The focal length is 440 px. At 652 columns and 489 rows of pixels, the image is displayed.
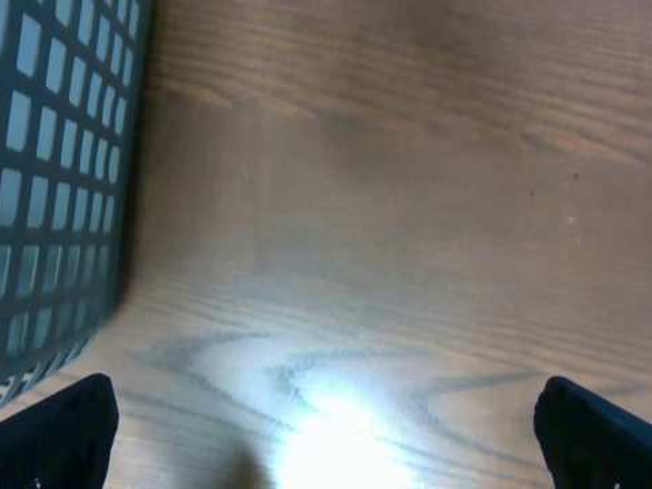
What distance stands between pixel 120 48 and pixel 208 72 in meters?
0.081

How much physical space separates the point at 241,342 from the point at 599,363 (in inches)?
11.59

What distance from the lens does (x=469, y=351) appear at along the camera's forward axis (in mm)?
361

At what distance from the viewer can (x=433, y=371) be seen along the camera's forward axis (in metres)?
0.362

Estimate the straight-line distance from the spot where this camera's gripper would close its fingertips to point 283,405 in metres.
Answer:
0.290

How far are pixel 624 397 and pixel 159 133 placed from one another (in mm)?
442

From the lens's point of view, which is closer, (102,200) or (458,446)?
(102,200)

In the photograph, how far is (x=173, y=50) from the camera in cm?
37.5

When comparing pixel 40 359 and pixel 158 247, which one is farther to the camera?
pixel 158 247

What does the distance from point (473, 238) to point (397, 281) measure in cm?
7.2

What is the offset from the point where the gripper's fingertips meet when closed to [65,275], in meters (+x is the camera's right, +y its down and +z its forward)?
(-0.159, -0.015, 0.174)

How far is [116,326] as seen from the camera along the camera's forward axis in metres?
0.371

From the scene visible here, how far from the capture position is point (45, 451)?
0.077 m

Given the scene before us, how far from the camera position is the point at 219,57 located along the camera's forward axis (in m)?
0.374

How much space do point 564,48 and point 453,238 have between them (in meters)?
0.183

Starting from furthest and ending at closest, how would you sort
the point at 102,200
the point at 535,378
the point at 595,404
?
the point at 535,378, the point at 102,200, the point at 595,404

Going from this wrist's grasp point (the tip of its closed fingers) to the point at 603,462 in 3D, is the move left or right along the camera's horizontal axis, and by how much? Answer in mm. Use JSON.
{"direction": "right", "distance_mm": 49}

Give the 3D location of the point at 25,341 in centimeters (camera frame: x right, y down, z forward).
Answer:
(-16.3, 5.2, 23.5)

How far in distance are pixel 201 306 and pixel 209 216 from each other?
76mm

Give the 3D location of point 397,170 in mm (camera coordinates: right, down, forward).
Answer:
(59, -61, 367)

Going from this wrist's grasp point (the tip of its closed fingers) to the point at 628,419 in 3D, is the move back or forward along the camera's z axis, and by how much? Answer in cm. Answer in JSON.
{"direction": "back", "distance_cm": 2.3}

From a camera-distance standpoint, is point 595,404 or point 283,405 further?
point 283,405

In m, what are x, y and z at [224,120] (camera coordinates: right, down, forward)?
(-0.086, -0.105, 0.372)

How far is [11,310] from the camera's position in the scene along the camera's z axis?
0.218m

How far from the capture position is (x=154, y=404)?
14.52 inches

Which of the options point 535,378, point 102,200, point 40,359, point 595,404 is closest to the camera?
point 595,404

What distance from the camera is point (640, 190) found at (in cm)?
36.0
